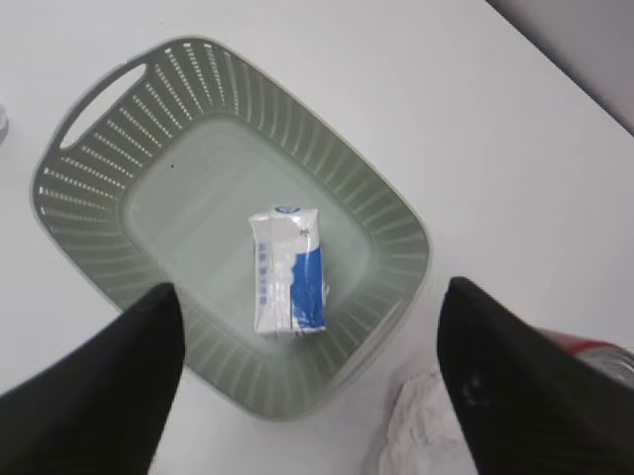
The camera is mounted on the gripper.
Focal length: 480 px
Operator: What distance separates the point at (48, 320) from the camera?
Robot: approximately 34.9 cm
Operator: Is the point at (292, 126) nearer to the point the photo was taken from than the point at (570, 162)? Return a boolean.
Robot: true
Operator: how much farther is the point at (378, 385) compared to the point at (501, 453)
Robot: approximately 26.5 cm
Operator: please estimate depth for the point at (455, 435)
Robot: approximately 35.4 cm
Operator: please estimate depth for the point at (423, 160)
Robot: approximately 37.2 cm
